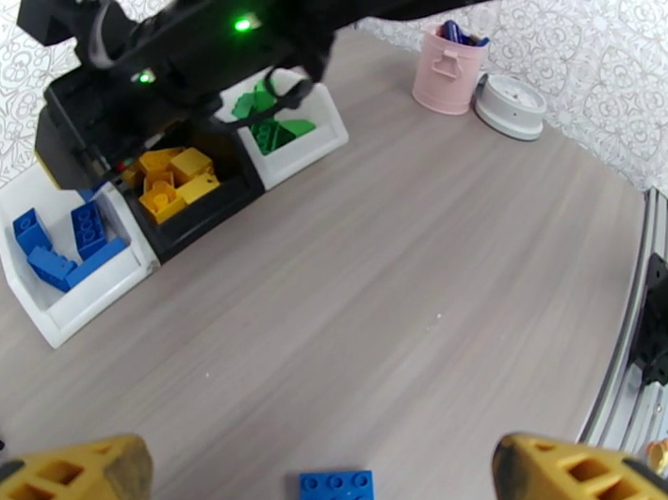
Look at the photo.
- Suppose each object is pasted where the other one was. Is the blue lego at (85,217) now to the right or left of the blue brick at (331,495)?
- right
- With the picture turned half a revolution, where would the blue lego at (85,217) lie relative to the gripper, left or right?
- right
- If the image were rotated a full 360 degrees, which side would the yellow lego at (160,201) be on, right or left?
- left
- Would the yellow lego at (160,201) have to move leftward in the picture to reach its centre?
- no
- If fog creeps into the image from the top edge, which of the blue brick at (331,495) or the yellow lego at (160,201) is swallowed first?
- the yellow lego
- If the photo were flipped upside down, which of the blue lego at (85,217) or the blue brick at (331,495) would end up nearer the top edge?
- the blue brick
